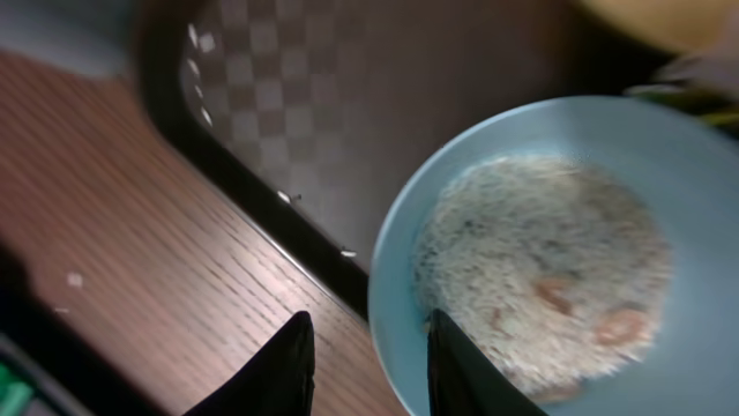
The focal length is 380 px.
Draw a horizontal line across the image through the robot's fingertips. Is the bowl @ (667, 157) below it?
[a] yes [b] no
[b] no
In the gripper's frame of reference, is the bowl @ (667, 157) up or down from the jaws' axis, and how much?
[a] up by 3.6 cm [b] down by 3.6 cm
[a] up by 3.6 cm
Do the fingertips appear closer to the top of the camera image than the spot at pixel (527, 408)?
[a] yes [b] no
[a] yes
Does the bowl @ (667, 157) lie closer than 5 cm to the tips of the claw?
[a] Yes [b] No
[b] No
